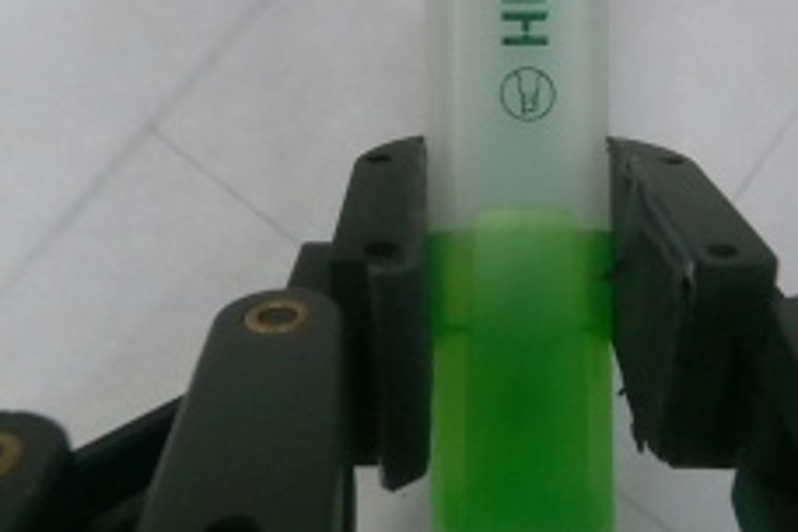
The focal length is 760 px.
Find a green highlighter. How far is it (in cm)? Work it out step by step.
Position in the image: (519, 110)
Edge pixels: (432, 198), (604, 196)
Apparent size = sqrt((604 - 432)^2 + (198 - 196)^2) = 172 px
Physical size: about 2.1 cm
Depth = focal length * physical size / apparent size = 760 * 2.1 / 172 = 9.3 cm
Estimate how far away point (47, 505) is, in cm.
5.9
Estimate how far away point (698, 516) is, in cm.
12.5
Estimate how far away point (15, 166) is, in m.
0.138
